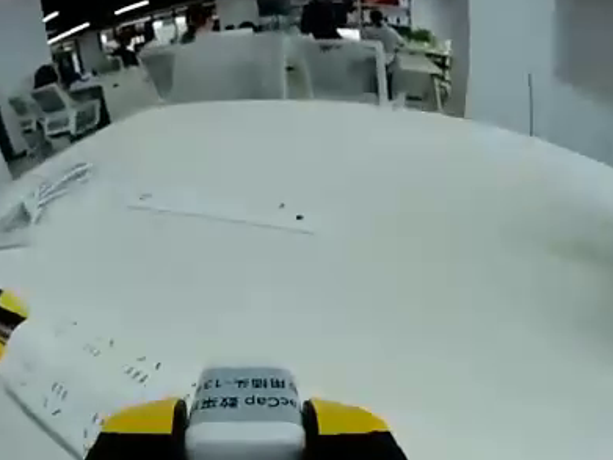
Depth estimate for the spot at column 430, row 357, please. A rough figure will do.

23 centimeters

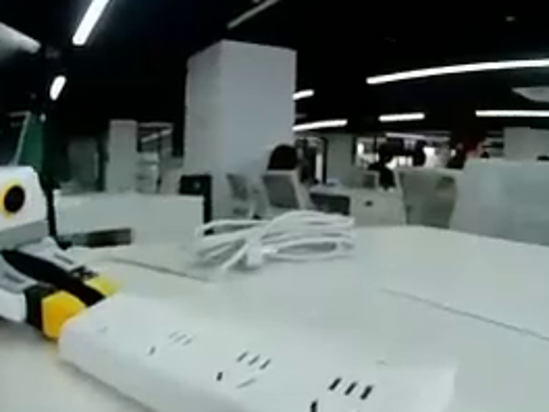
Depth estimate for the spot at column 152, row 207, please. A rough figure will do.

225 centimeters

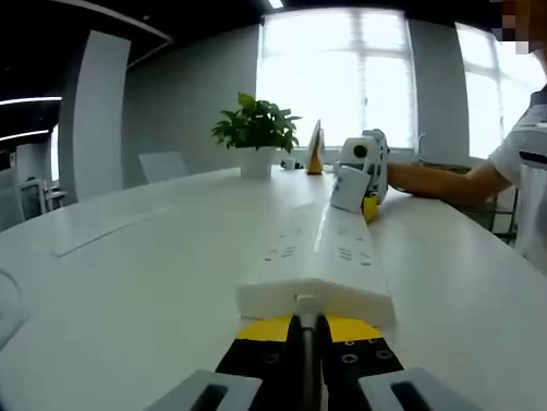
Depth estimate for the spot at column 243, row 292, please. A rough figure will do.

12 centimeters

